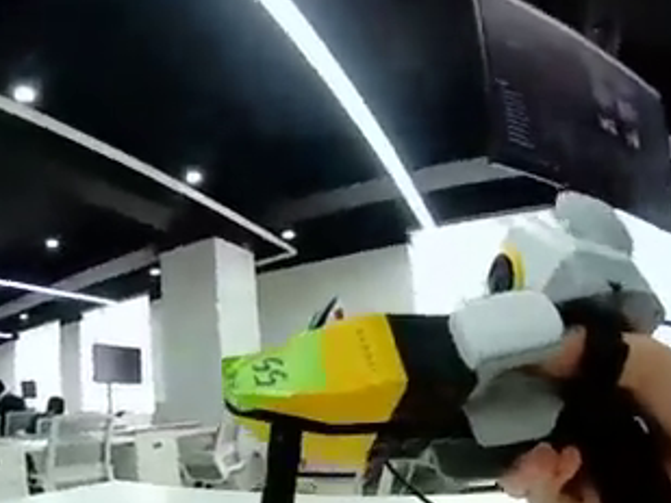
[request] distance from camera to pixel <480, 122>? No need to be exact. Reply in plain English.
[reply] I'd estimate 3.5 m.
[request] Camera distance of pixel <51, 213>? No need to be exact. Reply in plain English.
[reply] Somewhere near 3.7 m.
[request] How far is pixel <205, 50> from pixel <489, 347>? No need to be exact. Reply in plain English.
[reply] Best guess: 2.8 m.
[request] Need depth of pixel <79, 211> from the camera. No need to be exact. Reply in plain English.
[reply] I'd say 3.8 m.
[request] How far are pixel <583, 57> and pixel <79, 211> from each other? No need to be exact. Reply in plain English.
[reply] It's about 4.2 m.
